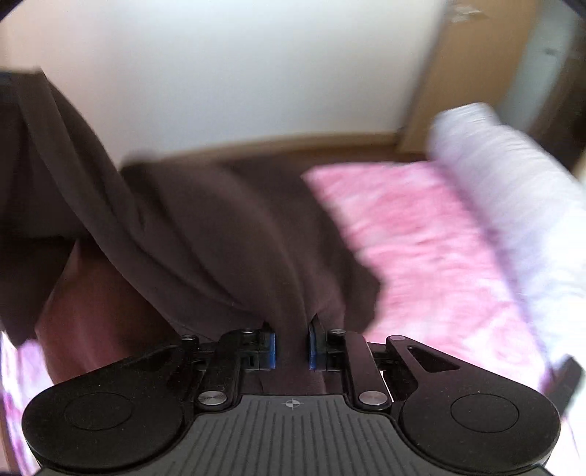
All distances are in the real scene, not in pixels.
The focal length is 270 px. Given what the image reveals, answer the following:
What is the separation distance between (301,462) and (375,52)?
4.726 feet

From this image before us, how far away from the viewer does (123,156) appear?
1.029 meters

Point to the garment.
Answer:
(219, 226)

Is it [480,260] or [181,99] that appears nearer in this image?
[480,260]

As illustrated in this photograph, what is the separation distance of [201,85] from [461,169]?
99.1 centimetres

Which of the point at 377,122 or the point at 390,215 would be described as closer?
the point at 390,215

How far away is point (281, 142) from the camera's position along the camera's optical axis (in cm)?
129.2

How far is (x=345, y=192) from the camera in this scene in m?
0.388

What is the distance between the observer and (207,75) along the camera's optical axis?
89.3cm

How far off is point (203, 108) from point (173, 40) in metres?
0.347

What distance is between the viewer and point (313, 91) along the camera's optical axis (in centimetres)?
111.6

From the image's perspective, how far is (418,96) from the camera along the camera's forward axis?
1.210 meters

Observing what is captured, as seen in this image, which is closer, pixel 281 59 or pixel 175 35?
pixel 175 35

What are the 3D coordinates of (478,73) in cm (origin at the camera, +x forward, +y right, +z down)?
(110.9, 118.0, -111.2)

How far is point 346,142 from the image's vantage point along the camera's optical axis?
1.413 meters

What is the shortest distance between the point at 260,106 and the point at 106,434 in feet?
4.179

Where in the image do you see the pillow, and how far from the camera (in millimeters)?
(512, 190), 332 millimeters

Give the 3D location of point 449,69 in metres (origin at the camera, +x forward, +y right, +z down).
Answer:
(1.069, 0.894, -1.013)

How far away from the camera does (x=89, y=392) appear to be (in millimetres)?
46
